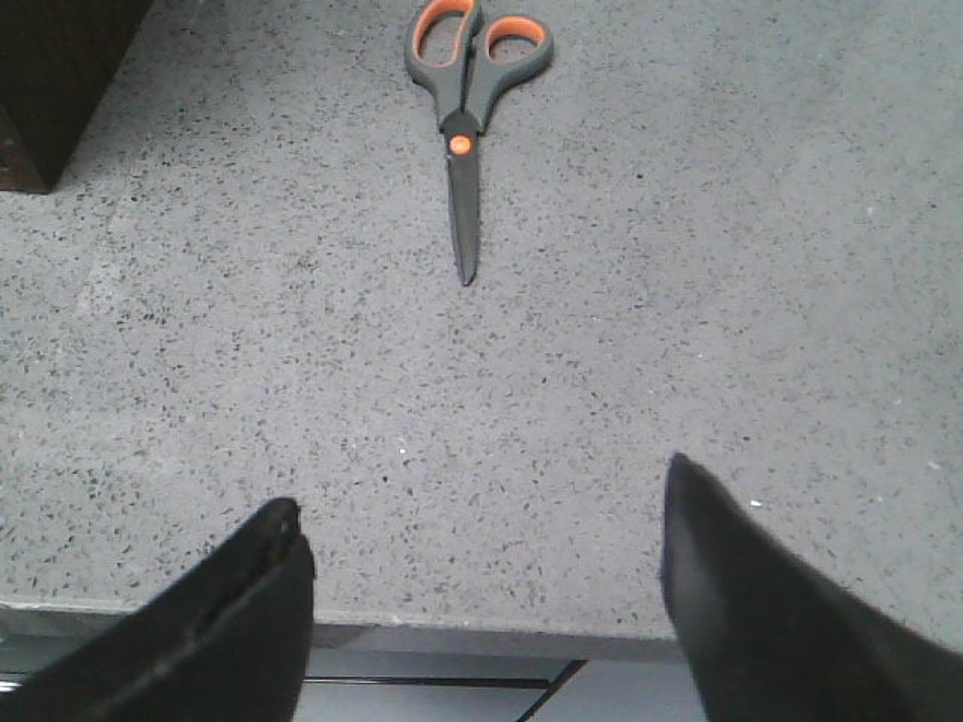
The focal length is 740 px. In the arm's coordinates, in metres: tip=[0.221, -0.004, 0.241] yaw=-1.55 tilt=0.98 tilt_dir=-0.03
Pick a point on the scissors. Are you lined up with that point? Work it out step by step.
Scissors: at (467, 83)
Where the gripper would land if lowered vertically: (465, 707)
Offset right in the picture ≈ 0.000 m
Offset up in the picture ≈ 0.292 m
Picture right, in the arm's axes = (cos(yaw), sin(yaw)) = (cos(-1.55), sin(-1.55)) = (0.021, -1.000)
Picture up, in the arm's axes = (-sin(yaw), cos(yaw)) = (1.000, 0.021)
Move = offset right × picture right + offset up × picture up = 0.000 × (0.021, -1.000) + 0.292 × (1.000, 0.021) = (0.292, 0.006) m
Target = tip + move = (0.221, -0.004) + (0.292, 0.006) = (0.513, 0.002) m
Distance to move = √(0.292² + 0.006²) = 0.292 m
Lined up (within 0.02 m)? 0.292 ≥ 0.02, so no
